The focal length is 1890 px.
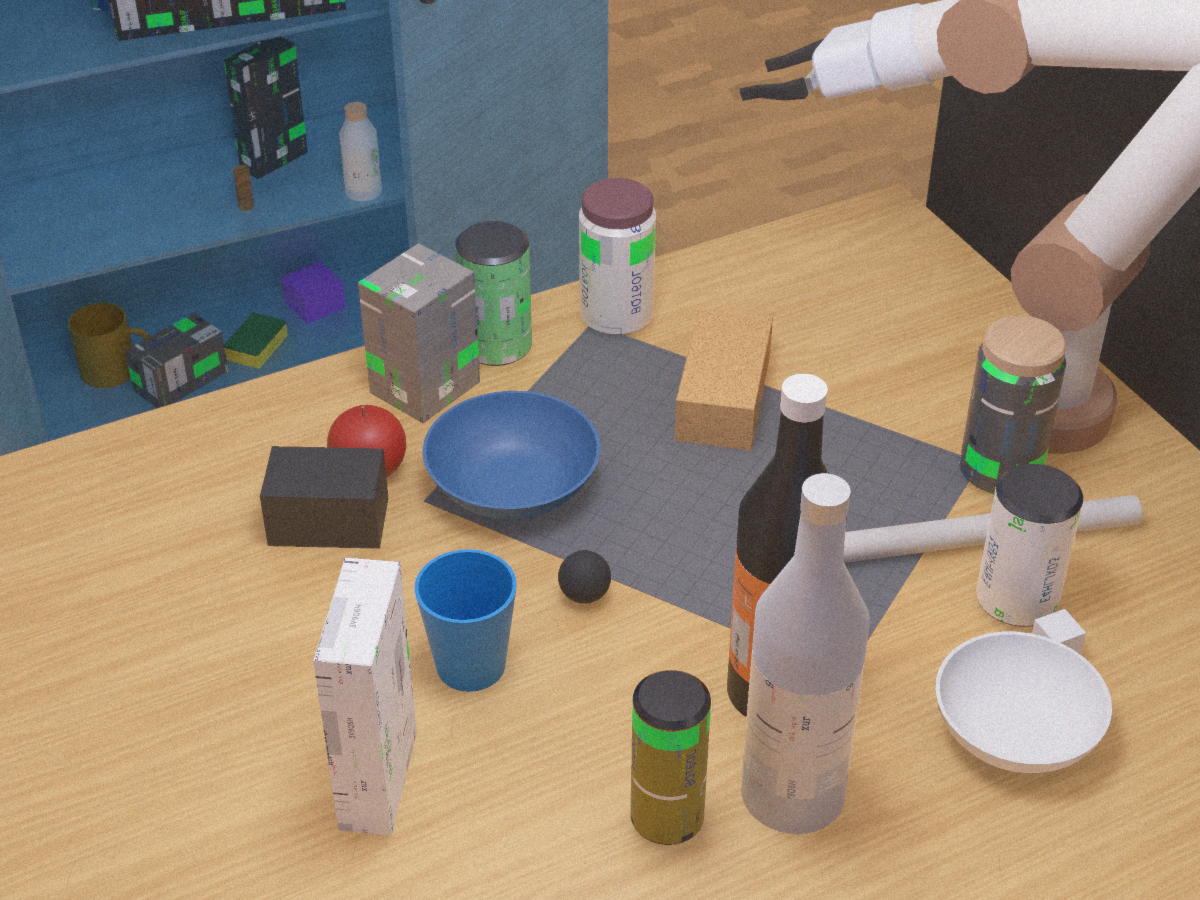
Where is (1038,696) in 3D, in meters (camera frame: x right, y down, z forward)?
(0.334, 0.188, 1.441)

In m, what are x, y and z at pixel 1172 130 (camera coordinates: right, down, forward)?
(0.432, -0.241, 1.426)

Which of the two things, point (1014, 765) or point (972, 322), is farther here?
point (972, 322)

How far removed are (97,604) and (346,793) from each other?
0.322 metres

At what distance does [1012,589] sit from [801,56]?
53.8 cm

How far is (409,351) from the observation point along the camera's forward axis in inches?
64.46

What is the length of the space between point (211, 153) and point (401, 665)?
5.240ft

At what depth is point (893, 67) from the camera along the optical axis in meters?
1.598

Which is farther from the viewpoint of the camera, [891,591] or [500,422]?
[500,422]

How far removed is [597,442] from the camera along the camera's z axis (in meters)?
1.598

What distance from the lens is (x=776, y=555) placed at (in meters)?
1.307

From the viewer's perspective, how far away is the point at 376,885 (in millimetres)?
1318

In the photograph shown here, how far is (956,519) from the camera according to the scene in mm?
1557

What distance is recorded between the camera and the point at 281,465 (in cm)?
155.7

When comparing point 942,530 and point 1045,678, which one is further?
point 942,530

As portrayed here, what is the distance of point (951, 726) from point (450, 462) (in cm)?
49.4

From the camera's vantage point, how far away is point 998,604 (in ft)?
4.893
